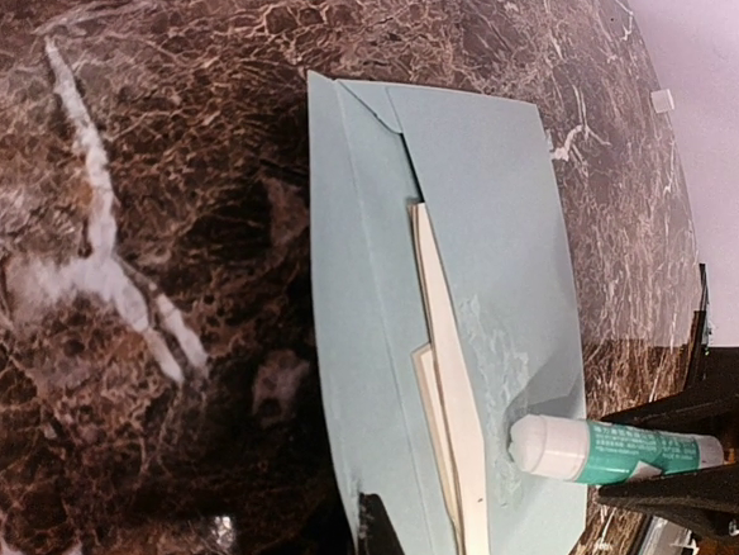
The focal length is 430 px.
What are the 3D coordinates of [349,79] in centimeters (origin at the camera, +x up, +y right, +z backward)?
(5.1, -0.5, -10.4)

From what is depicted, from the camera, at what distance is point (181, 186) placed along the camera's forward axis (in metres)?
0.07

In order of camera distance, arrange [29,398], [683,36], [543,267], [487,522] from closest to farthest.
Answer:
[29,398]
[487,522]
[543,267]
[683,36]

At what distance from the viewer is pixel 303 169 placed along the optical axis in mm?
93

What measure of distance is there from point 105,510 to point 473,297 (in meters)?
0.11

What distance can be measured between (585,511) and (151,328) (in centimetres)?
23.1

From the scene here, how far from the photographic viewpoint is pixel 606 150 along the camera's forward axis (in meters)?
0.23

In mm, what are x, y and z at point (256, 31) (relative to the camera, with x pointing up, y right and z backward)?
(57, -25, -87)

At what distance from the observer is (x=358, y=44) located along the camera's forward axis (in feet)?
0.35

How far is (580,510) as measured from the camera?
18.7 cm

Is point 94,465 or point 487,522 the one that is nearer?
point 94,465

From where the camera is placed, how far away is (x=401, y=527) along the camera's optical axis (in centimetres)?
10.6

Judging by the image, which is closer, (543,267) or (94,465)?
(94,465)

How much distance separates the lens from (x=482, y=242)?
0.438 ft

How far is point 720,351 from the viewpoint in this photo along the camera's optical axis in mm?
429

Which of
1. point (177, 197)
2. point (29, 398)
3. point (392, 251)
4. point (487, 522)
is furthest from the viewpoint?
point (487, 522)

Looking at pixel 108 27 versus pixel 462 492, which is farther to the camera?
pixel 462 492

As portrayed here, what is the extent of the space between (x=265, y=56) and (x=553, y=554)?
0.23m

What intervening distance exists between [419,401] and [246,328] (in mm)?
53

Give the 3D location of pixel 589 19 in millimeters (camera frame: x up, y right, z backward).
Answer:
(194, 168, -261)

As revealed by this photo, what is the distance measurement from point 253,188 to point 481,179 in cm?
8.0

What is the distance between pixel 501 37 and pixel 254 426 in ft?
0.57

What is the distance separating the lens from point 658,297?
0.30 m
